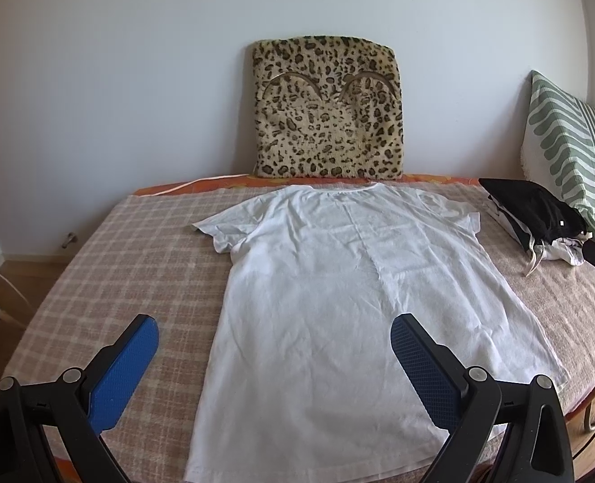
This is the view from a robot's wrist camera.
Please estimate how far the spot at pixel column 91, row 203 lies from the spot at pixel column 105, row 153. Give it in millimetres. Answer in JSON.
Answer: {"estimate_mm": 209}
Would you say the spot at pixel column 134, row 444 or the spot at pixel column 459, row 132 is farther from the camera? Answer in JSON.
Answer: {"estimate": "spot at pixel column 459, row 132"}
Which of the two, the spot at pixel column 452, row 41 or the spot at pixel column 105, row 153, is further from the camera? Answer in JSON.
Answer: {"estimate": "spot at pixel column 105, row 153"}
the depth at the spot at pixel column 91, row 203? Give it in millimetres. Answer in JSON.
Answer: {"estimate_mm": 770}
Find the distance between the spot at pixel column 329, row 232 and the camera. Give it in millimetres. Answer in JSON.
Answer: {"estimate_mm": 451}
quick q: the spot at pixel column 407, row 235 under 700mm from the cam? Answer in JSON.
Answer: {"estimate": true}
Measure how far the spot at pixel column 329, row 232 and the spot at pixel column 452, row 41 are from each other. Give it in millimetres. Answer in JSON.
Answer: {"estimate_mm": 691}
